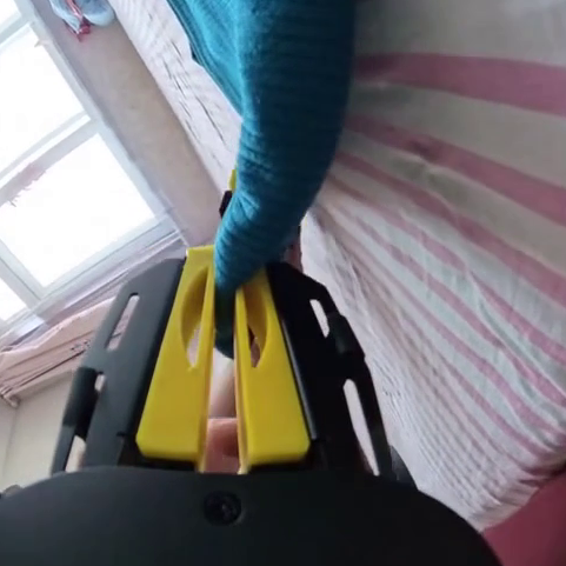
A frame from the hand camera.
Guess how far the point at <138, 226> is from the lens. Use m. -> 2.646 m
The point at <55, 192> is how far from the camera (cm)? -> 222.6 cm
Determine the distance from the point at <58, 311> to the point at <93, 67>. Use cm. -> 211.1 cm
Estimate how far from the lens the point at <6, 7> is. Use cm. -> 125.3 cm
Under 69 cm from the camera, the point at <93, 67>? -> no
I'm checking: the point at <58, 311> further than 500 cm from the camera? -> no
